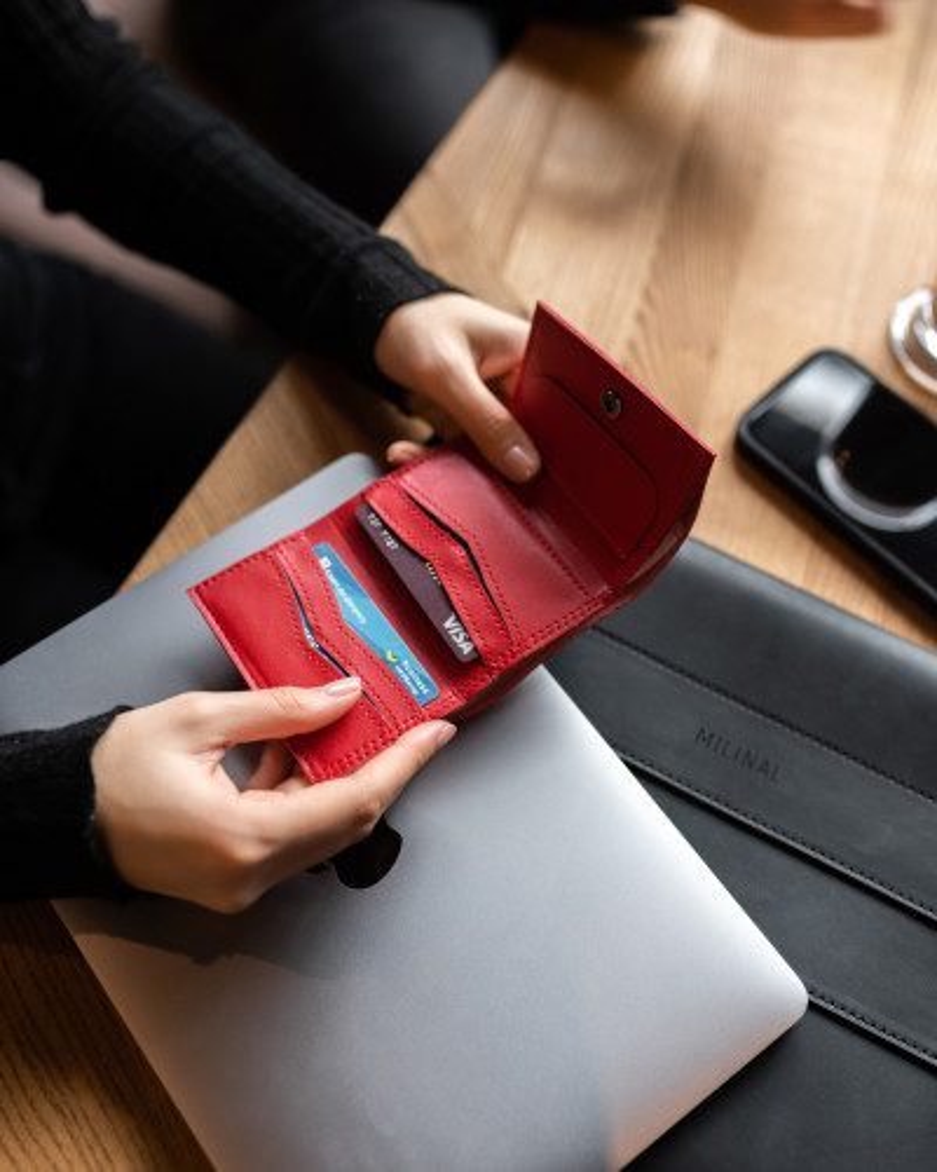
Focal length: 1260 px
Give me the width of the red leather wallet near [467, 559], please. [inches] Format: JSON
Answer: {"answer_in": 3.9}
what length is the blue credit card near [375, 627]
[inches] Format: JSON
Answer: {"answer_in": 3.1}
